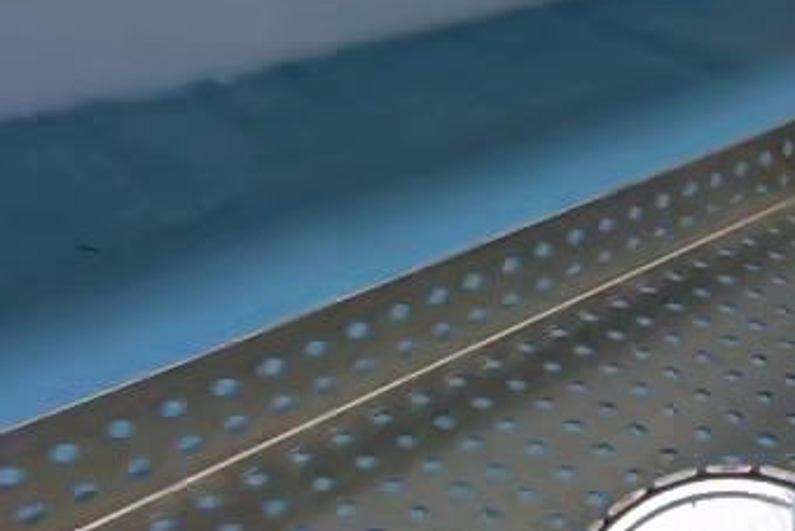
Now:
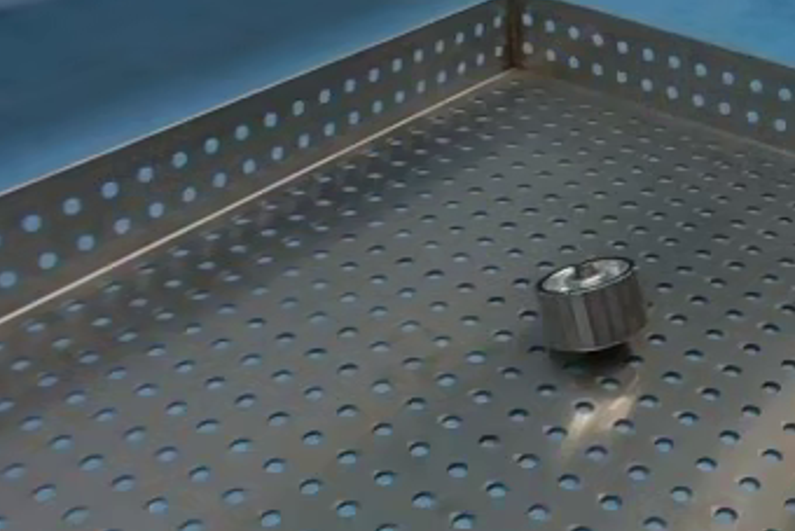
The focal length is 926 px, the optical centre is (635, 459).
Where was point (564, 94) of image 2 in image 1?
out of view
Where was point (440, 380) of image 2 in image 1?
out of view
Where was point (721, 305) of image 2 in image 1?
out of view
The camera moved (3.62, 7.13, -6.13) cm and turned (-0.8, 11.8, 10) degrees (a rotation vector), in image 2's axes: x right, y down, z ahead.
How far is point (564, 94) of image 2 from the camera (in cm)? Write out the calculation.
In image 1: out of view, so can't triangulate
Depth by eye ≈ 45.4 cm
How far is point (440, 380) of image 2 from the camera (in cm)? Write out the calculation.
In image 1: out of view, so can't triangulate
Depth by eye ≈ 29.8 cm
